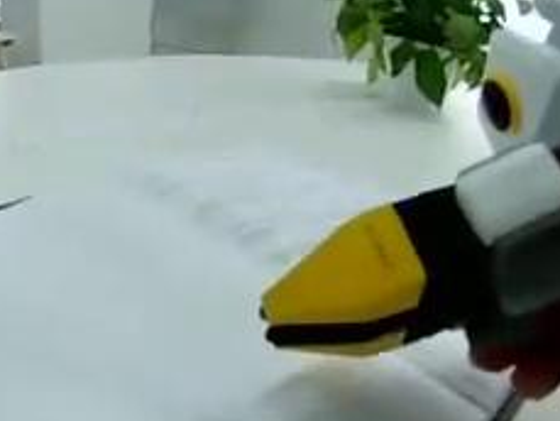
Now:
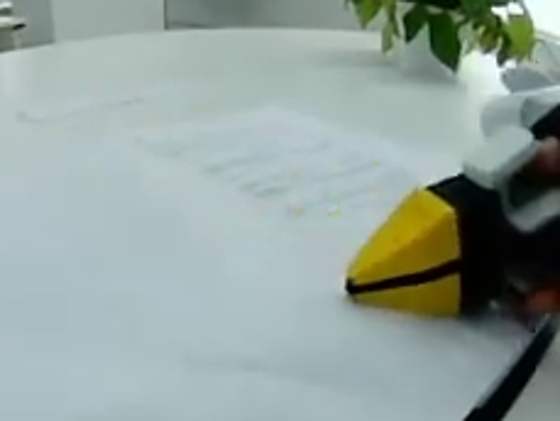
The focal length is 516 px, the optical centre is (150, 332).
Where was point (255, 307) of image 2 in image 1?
[239, 356]
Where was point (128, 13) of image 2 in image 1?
[116, 34]
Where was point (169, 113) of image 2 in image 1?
[157, 147]
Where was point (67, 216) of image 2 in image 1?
[56, 254]
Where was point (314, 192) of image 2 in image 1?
[298, 237]
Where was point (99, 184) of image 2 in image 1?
[87, 222]
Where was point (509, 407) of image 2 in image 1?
out of view
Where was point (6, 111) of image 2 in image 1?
out of view
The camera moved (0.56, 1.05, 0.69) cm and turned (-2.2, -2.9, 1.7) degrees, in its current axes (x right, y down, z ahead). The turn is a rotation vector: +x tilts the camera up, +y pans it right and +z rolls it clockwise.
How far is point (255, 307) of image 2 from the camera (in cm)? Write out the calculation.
Match in image 1: (239, 356)
Lens distortion: small
Corrected for the turn = (239, 356) rotated by (2.2, 2.9, -1.7) degrees = (266, 333)
Disparity in y = 333 - 307 = 26 px
Pixels from centre = 333 - 332 = 1 px
Depth = (focal length · move down - pixels from centre · move ahead) / disparity = (516 · 1.05 - 1 · 0.69) / 26 = (541.8 - 0.69) / 26 = 541.11 / 26 = 20.8 cm
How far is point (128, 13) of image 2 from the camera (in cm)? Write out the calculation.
Match in image 1: (116, 34)
Lens distortion: too large to triangulate
Estimated depth ≈ 259.9 cm
